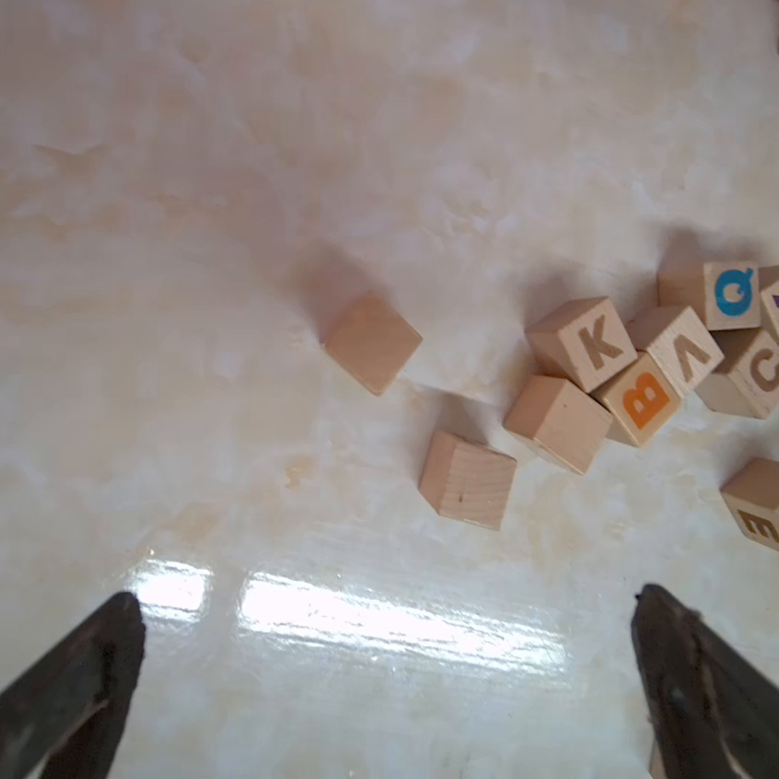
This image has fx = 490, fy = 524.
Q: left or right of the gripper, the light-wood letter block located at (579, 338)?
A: Right.
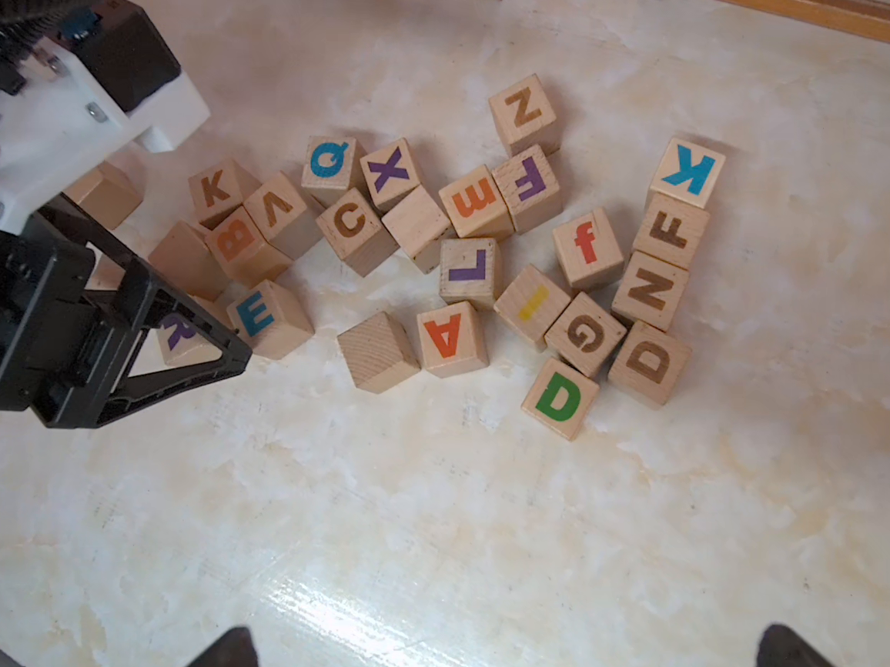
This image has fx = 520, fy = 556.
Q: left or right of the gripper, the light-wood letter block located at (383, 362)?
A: Left.
